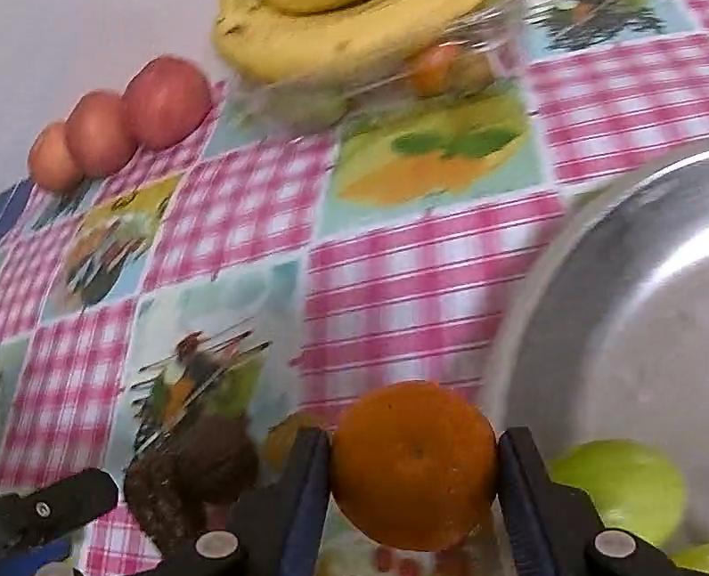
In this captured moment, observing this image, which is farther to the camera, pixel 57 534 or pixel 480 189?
pixel 480 189

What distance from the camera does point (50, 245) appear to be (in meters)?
0.440

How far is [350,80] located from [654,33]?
193 millimetres

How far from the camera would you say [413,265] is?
0.793 ft

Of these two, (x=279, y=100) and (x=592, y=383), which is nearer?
(x=592, y=383)

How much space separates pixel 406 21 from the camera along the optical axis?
27.2 cm

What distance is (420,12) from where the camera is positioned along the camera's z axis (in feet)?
0.888

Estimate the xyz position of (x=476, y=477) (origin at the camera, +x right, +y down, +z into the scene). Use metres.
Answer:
(0.025, 0.040, 0.108)

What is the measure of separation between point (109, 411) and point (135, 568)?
0.316 feet

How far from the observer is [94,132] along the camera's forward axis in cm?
43.4

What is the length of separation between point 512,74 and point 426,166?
8.9cm

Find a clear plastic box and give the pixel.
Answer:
(411, 69)

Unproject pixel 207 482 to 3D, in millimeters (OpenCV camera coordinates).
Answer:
(-59, 76, 202)

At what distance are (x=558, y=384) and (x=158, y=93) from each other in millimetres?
377

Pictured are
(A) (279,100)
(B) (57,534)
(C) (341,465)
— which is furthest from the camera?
(A) (279,100)

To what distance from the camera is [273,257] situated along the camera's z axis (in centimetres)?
28.6

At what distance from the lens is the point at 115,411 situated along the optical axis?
11.12 inches

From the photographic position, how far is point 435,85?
0.302 meters
